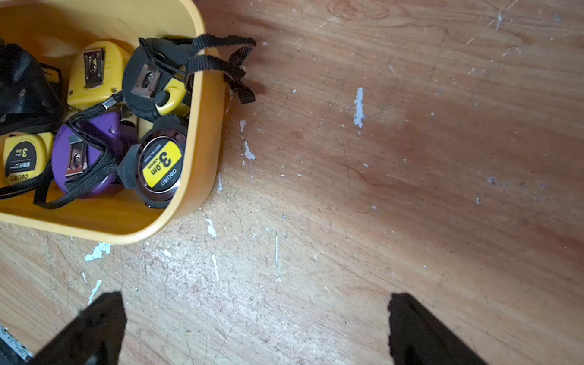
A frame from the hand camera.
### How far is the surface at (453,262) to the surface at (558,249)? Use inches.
They're about 2.2 inches apart.

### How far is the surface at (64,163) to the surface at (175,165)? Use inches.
They're about 4.2 inches apart.

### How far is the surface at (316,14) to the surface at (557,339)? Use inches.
They're about 9.7 inches apart.

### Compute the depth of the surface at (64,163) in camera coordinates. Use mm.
Depth: 218 millimeters.

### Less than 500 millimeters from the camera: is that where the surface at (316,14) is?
yes

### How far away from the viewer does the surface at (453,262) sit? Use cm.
20.3 centimeters.

